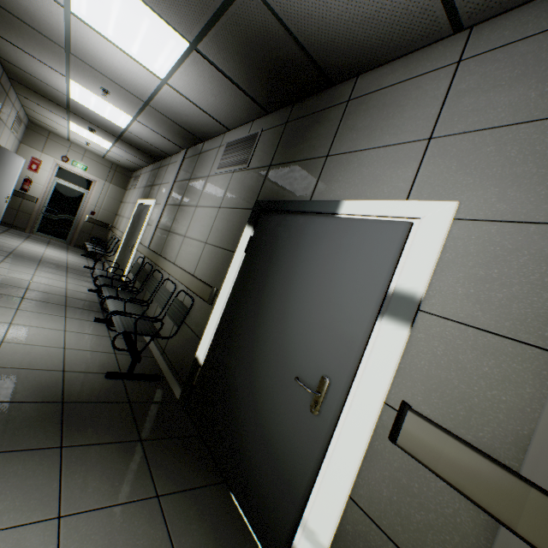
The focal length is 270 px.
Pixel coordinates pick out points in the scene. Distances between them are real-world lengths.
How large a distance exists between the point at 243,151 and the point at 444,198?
2.63 metres

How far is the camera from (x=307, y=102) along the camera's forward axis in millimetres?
2695

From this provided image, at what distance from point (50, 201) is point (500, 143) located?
38.8 feet

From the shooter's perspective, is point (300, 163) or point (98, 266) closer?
point (300, 163)

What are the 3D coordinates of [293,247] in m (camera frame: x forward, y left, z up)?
(2.16, -0.15, 0.21)

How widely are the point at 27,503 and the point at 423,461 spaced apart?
6.31ft

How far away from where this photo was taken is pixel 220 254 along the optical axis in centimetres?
311

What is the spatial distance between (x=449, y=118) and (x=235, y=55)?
200 centimetres

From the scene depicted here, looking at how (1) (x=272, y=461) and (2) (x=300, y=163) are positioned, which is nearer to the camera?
(1) (x=272, y=461)

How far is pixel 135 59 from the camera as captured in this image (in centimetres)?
318

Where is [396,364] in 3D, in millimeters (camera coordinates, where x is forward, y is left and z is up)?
(1344, -603, -443)

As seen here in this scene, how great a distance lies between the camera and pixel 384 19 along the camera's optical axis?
1.73 m

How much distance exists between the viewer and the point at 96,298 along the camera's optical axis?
197 inches

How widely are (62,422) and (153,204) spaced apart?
5007 mm

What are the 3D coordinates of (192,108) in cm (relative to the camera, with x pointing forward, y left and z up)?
(377, 113, 228)

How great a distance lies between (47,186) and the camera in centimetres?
898

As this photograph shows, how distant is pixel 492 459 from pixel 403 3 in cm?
234

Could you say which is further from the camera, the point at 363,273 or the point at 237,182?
the point at 237,182

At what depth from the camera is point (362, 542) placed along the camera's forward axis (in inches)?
49.2

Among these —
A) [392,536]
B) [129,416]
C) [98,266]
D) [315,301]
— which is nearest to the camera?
[392,536]

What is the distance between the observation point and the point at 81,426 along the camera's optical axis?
1.99m

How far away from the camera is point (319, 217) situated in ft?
6.71

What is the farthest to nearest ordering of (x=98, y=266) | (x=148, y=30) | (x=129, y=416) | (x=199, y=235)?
(x=98, y=266), (x=199, y=235), (x=148, y=30), (x=129, y=416)
